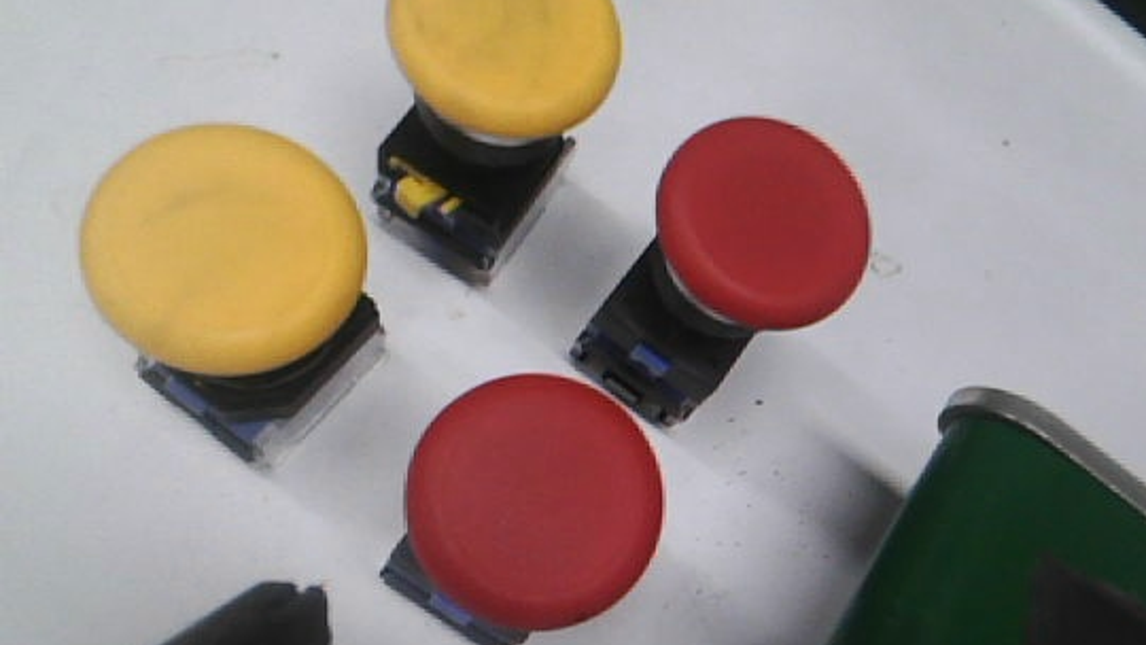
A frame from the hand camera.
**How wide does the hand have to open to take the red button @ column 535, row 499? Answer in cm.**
3.8 cm

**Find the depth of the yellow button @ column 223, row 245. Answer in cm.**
15.0 cm

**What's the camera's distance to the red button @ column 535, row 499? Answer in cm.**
15.4 cm

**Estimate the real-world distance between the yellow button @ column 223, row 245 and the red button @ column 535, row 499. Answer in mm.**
57 mm

